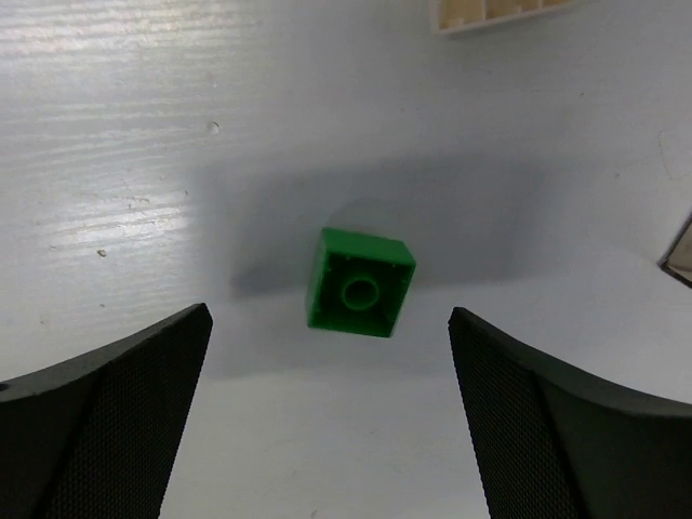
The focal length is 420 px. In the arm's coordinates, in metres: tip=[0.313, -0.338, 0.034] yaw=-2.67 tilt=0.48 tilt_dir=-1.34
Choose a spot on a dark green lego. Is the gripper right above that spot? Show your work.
Dark green lego: pixel (359, 283)
Going straight down, the gripper lands at: (325, 301)
Offset right in the picture ≈ 0.013 m
Offset up in the picture ≈ 0.005 m
Picture right, in the arm's axes = (cos(yaw), sin(yaw)) = (cos(-2.67), sin(-2.67)) = (-0.891, -0.454)
Picture up, in the arm's axes = (-sin(yaw), cos(yaw)) = (0.454, -0.891)
Move = offset right × picture right + offset up × picture up = 0.013 × (-0.891, -0.454) + 0.005 × (0.454, -0.891) = (-0.009, -0.010) m
New position = tip + move = (0.313, -0.338) + (-0.009, -0.010) = (0.304, -0.348) m
Length of the move = √((-0.009)² + (-0.010)²) = 0.013 m
Lined up (within 0.02 m)? 0.013 < 0.02, so yes
